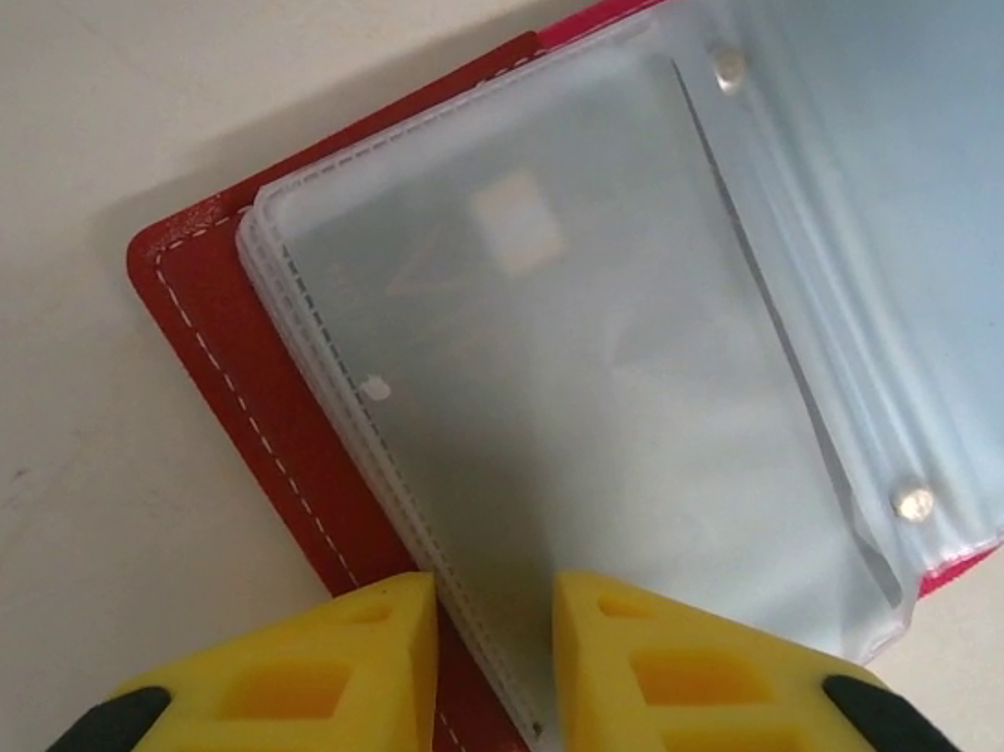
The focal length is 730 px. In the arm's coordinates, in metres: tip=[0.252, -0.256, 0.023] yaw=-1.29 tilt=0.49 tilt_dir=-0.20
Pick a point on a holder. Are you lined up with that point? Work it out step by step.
Holder: at (234, 368)
Going straight down, the gripper lands at: (490, 602)
Gap right in the picture ≈ -0.032 m
Gap up in the picture ≈ 0.031 m
Picture right, in the arm's axes = (cos(yaw), sin(yaw)) = (cos(-1.29), sin(-1.29)) = (0.277, -0.961)
Picture up, in the arm's axes = (-sin(yaw), cos(yaw)) = (0.961, 0.277)
Move = gap right × picture right + gap up × picture up = -0.032 × (0.277, -0.961) + 0.031 × (0.961, 0.277) = (0.021, 0.039) m
New position = tip + move = (0.252, -0.256) + (0.021, 0.039) = (0.273, -0.217) m
Distance to move = √(0.021² + 0.039²) = 0.044 m
Lined up (within 0.02 m)? 0.044 ≥ 0.02, so no
